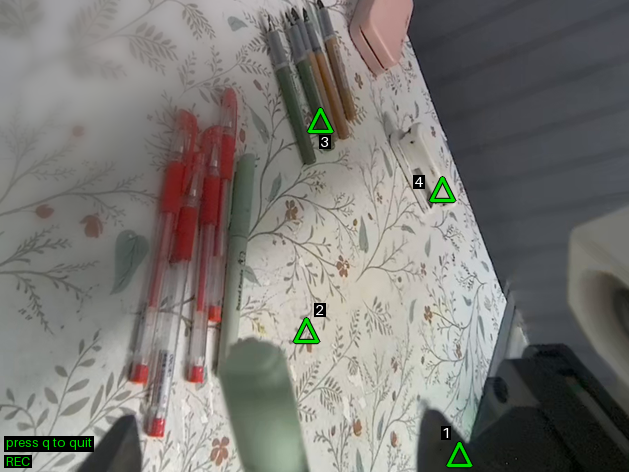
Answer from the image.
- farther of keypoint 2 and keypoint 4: keypoint 4
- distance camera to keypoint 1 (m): 0.088
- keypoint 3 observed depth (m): 0.409
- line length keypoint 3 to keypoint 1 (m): 0.347
